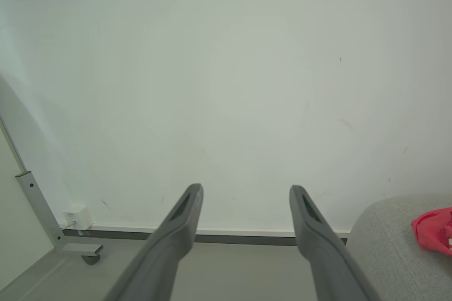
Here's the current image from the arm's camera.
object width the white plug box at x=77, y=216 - 10 centimetres
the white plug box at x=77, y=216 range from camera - 89 centimetres
